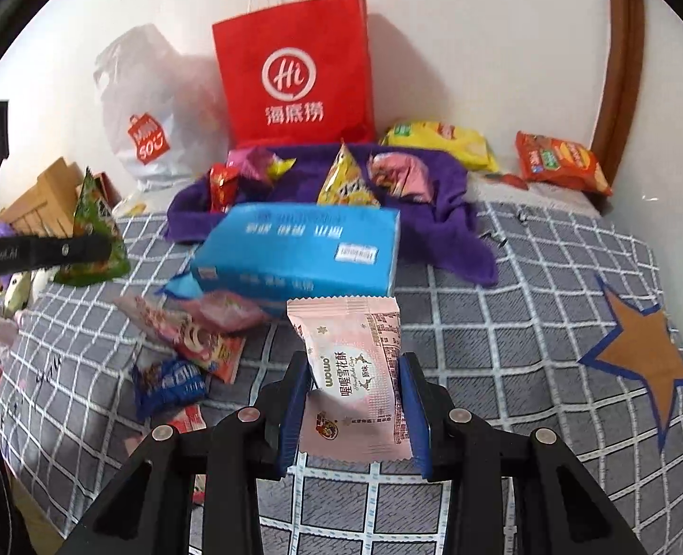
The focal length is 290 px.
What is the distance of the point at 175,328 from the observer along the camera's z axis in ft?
0.635

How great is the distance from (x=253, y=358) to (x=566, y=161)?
0.540 m

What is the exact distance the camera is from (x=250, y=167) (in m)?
0.329

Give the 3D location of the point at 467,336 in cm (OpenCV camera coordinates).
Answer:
(9.4, 4.4, 20.2)

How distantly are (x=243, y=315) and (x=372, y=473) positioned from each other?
136mm

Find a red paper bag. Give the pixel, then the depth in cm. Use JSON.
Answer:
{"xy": [297, 72], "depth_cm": 34.0}

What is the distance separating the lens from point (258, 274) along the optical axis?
0.637 feet

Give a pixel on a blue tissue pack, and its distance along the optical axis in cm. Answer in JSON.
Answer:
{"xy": [302, 252], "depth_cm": 19.8}

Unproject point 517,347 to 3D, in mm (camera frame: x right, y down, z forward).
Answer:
(133, 52, 188)

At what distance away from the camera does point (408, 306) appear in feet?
0.751

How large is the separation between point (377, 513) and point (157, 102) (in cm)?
56.4

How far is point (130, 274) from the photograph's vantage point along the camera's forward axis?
292mm

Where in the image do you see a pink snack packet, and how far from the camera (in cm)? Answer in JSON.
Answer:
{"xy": [354, 366], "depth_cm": 11.0}

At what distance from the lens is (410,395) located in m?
0.093

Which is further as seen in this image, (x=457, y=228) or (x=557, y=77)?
(x=557, y=77)

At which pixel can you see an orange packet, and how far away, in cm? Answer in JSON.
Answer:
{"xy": [562, 162], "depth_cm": 35.9}

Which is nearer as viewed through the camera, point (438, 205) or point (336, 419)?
point (336, 419)

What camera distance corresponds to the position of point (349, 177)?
309mm

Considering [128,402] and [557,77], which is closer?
[128,402]

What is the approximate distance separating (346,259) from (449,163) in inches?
10.07

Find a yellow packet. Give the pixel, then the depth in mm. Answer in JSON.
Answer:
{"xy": [439, 143], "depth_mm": 392}

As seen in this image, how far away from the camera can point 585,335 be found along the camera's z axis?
18.1 cm
